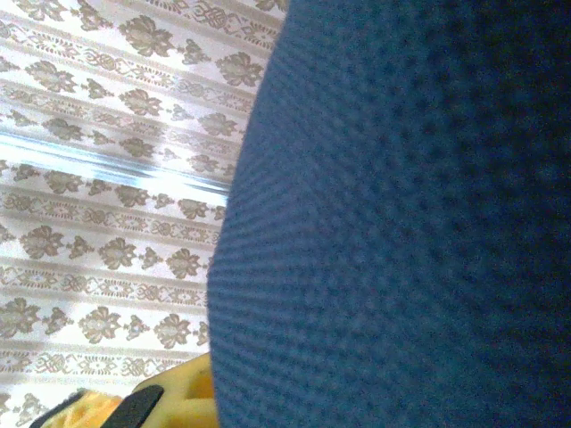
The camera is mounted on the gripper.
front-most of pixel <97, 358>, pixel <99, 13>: pixel <99, 13>
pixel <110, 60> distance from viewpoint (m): 0.520
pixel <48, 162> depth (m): 0.713
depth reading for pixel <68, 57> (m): 0.517
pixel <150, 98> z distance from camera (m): 0.590
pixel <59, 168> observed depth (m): 0.725
